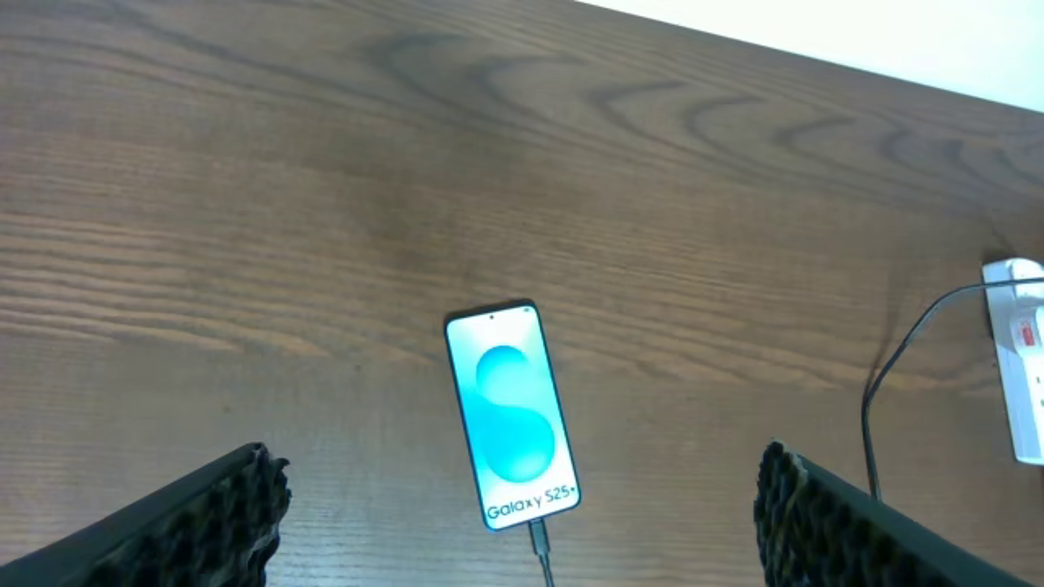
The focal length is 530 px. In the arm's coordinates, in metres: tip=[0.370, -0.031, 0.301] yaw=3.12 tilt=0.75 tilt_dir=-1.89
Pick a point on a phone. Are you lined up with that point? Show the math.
Phone: at (527, 483)
Where the gripper would land if lowered straight down: (412, 443)
Gap right in the image ≈ 0.084 m
Gap up in the image ≈ -0.027 m
Image right, in the arm's axes = (cos(yaw), sin(yaw)) = (cos(3.12), sin(3.12)) = (-1.000, 0.022)
Image up, in the arm's axes = (-sin(yaw), cos(yaw)) = (-0.022, -1.000)
Move = gap right × image right + gap up × image up = 0.084 × (-1.000, 0.022) + (-0.027) × (-0.022, -1.000) = (-0.083, 0.029) m
New position = tip + move = (0.370, -0.031) + (-0.083, 0.029) = (0.287, -0.002) m
Distance to move = √((-0.083)² + 0.029²) = 0.088 m
Lined up (within 0.02 m)? 0.088 ≥ 0.02, so no
